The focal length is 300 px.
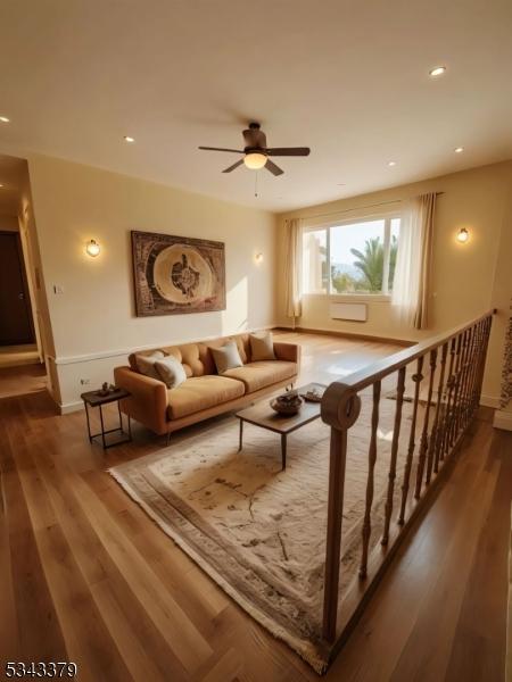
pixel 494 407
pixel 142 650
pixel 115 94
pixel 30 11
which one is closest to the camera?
pixel 142 650

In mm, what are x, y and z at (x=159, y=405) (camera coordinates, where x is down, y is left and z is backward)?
(554, 828, -2588)

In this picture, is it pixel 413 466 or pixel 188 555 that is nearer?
pixel 188 555

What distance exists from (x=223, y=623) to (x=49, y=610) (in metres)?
0.79

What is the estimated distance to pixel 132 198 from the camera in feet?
14.3

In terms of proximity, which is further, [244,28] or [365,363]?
[365,363]

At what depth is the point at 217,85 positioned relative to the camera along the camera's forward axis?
2.46m

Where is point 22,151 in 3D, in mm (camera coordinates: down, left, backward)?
(-2112, 2607, -3350)

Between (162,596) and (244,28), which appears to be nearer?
(162,596)

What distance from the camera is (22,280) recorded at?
7.21 m

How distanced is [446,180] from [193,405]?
5.44 meters

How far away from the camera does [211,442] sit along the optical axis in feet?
9.16

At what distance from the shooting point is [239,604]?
4.47 feet

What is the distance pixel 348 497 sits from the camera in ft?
6.65

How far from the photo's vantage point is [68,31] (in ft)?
6.23

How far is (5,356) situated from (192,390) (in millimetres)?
5692

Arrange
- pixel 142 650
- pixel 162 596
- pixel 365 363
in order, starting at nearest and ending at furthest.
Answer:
pixel 142 650
pixel 162 596
pixel 365 363

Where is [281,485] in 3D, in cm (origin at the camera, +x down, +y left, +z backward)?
(104, -18, -216)

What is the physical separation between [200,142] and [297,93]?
130 centimetres

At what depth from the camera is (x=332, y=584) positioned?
3.61 feet

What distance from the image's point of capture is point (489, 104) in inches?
112

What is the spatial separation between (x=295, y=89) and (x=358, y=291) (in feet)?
15.5

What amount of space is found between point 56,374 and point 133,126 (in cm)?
295
